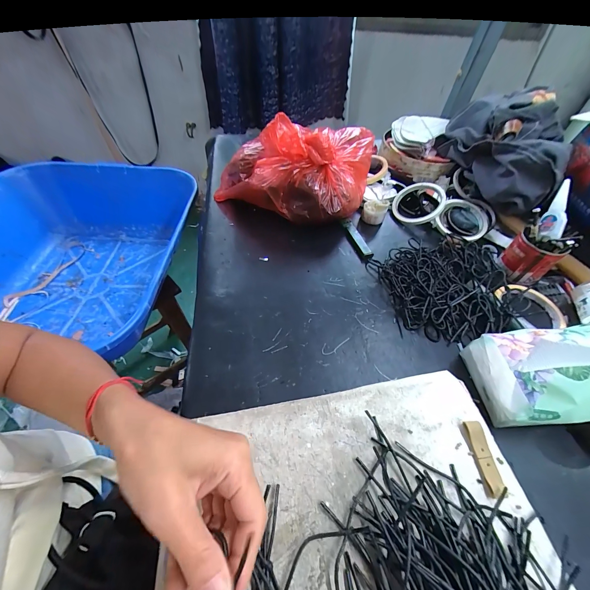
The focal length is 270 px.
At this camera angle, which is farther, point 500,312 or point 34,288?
point 34,288

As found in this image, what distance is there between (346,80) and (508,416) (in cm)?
128.9

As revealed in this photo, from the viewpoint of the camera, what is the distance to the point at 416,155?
57.5cm

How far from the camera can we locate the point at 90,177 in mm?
792

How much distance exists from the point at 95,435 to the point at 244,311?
20.1 cm

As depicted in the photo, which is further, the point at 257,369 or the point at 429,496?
the point at 257,369

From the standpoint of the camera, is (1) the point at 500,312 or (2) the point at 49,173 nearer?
(1) the point at 500,312

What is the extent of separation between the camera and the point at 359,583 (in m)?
0.201

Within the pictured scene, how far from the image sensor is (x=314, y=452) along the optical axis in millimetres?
252

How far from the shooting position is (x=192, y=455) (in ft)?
0.537

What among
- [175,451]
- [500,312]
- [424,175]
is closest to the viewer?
[175,451]

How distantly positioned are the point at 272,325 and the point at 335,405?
0.130 meters

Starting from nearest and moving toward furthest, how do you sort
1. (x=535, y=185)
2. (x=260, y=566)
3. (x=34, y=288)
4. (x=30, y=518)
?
(x=260, y=566) < (x=30, y=518) < (x=535, y=185) < (x=34, y=288)

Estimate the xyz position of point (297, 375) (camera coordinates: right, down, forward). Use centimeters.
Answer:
(0.3, 9.5, 32.2)

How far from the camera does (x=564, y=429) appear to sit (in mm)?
307

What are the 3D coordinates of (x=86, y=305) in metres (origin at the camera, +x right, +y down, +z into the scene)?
(-0.511, 0.027, 0.669)

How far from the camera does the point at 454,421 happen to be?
27.5cm

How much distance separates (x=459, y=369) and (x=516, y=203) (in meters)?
0.293

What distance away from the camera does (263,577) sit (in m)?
0.196

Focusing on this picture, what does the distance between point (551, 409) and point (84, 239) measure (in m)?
1.069

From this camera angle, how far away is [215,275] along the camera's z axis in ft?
1.332

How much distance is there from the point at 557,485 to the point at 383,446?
189 millimetres

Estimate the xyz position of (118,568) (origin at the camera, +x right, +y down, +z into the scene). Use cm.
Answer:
(-15.9, 24.6, 24.6)
